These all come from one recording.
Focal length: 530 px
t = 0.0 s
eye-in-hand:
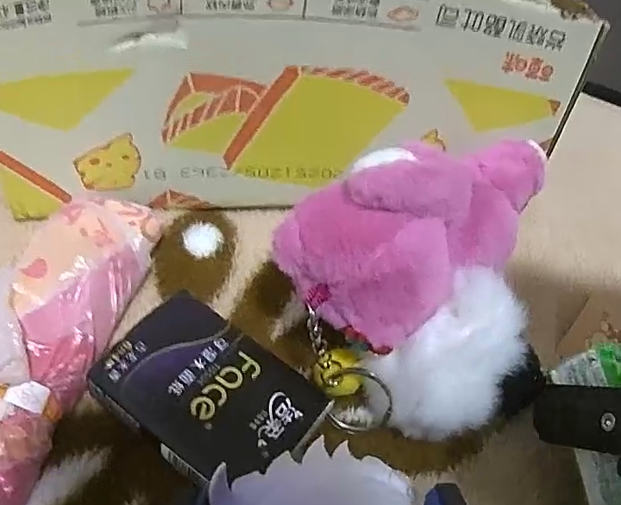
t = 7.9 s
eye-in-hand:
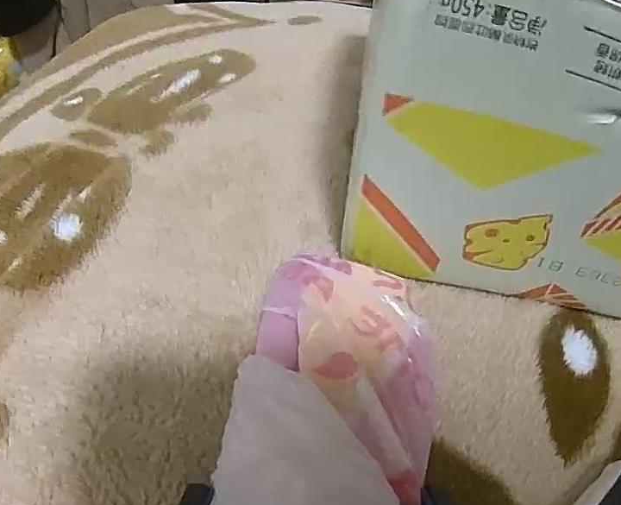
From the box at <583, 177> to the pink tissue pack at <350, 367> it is 88 mm.
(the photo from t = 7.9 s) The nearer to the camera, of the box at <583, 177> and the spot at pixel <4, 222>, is the box at <583, 177>.
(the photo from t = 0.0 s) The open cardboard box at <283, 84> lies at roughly 192 mm from the camera.
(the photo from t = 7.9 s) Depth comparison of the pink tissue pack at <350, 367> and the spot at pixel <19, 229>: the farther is the spot at pixel <19, 229>.
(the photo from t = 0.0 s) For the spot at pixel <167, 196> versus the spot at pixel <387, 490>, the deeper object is the spot at pixel <167, 196>.
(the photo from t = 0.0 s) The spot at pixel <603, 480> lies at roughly 138 mm from the camera.
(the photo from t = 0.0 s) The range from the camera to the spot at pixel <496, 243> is 181 mm.
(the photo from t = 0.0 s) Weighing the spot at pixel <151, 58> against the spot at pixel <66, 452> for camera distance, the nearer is the spot at pixel <66, 452>.
